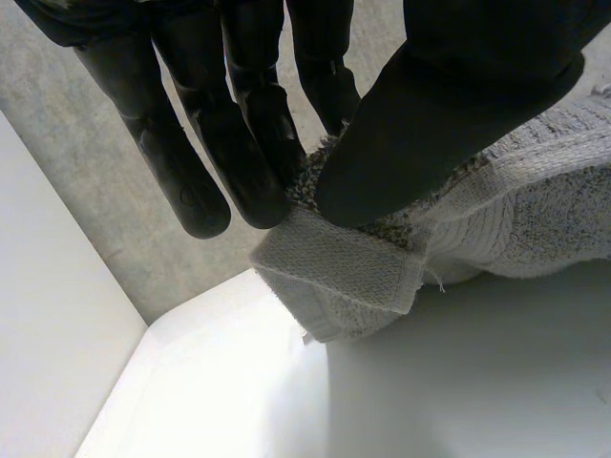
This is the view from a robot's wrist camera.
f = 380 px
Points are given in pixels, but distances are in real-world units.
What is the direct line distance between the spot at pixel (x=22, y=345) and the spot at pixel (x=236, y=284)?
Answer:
0.304 m.
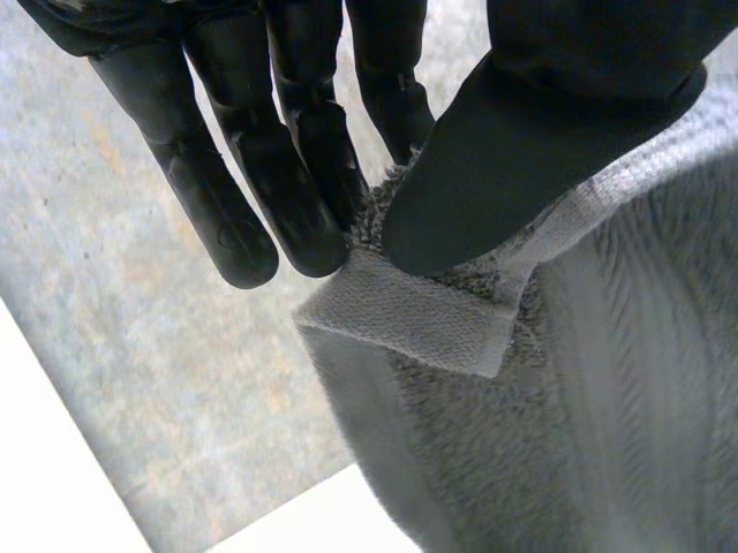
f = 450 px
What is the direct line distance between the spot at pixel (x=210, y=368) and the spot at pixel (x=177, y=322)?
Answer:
0.084 m.
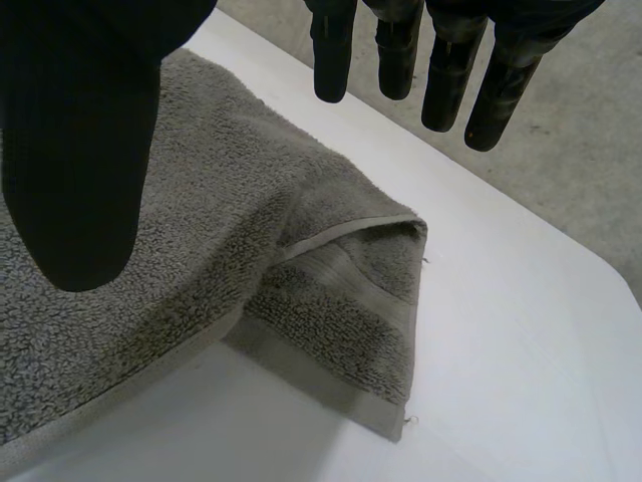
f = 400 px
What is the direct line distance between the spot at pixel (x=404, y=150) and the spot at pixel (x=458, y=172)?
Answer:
0.111 m.
